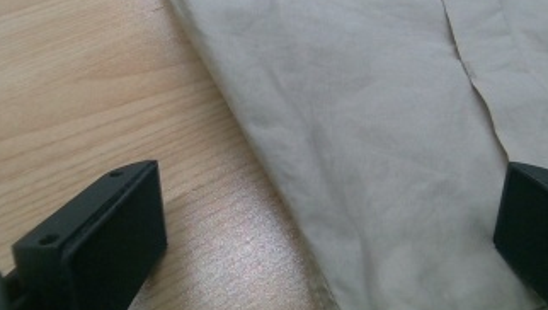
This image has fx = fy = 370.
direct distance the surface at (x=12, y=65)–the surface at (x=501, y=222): 16 cm.
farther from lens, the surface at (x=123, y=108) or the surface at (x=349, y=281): The surface at (x=123, y=108).
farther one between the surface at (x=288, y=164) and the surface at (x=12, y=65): The surface at (x=12, y=65).
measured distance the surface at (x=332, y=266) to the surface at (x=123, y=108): 8 cm.
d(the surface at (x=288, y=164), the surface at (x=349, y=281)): 3 cm.
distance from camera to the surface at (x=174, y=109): 12 cm.
